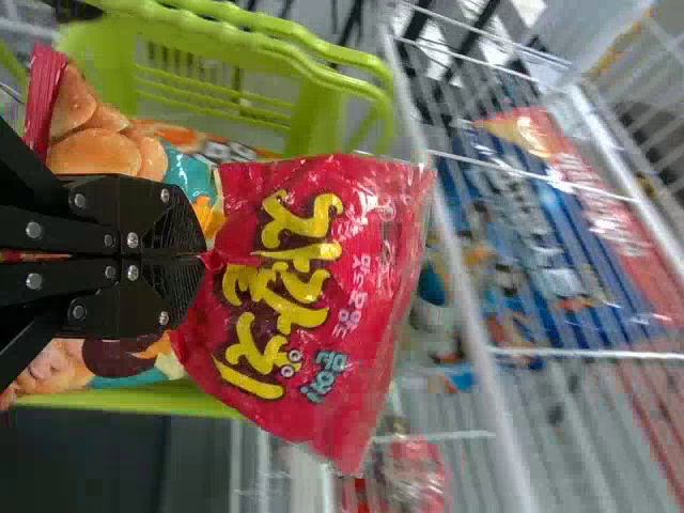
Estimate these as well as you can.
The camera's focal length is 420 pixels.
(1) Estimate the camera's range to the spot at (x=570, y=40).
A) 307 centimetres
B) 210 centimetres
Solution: B) 210 centimetres
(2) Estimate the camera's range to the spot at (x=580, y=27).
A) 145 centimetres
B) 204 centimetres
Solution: B) 204 centimetres
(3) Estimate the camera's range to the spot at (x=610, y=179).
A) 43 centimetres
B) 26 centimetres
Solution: A) 43 centimetres
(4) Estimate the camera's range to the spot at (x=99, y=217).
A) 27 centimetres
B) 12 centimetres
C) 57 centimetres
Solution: B) 12 centimetres
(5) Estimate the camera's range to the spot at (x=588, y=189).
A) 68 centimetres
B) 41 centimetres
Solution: B) 41 centimetres
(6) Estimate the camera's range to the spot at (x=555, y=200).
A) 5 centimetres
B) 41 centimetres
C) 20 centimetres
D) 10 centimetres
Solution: B) 41 centimetres
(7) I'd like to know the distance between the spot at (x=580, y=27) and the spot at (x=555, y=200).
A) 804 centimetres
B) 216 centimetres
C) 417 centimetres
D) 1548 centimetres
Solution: B) 216 centimetres
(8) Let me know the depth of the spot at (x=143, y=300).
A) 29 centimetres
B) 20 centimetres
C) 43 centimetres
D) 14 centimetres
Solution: D) 14 centimetres
